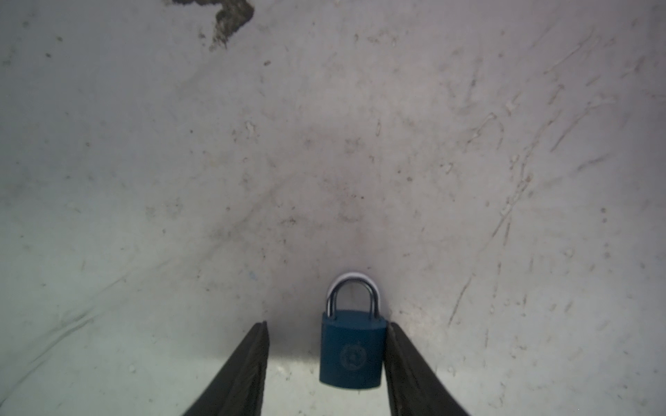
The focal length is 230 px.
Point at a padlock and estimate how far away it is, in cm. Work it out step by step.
Location: (352, 330)
Edge pixels: (321, 327), (385, 334)
Size in pixels = sqrt((385 - 321)^2 + (334 - 327)^2) = 64 px
True size: about 2.4 cm
Depth = focal length * true size / size in pixels = 230 * 2.4 / 64 = 8.6 cm
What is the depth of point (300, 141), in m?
0.089
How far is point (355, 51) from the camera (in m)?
0.084
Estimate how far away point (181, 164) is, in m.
0.091
